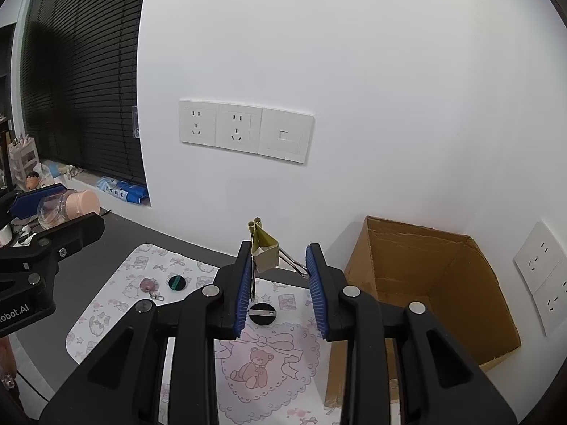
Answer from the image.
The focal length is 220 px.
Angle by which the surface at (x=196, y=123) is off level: 89 deg
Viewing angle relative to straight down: 54 deg
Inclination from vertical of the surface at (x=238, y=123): 0 deg
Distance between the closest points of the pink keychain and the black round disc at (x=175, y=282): 31 mm
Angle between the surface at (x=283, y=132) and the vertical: 1 deg
